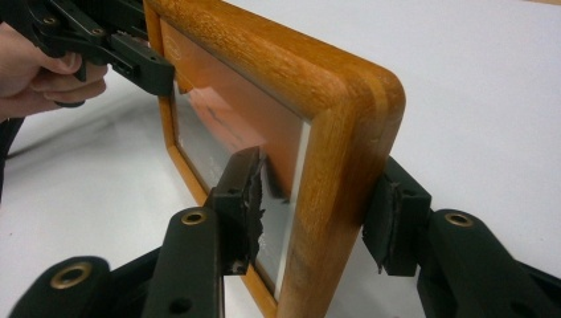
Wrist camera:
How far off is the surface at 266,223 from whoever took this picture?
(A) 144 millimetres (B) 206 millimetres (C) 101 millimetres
(C)
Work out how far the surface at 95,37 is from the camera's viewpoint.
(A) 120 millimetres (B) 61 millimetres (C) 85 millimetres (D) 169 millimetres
(D)
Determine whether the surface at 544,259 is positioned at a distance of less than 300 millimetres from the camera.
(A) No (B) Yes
(B)
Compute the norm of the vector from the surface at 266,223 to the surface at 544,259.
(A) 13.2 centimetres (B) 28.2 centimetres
(A)
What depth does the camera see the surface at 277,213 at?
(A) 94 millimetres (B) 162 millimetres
(A)
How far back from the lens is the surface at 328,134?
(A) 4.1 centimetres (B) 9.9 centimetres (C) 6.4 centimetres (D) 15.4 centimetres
(C)
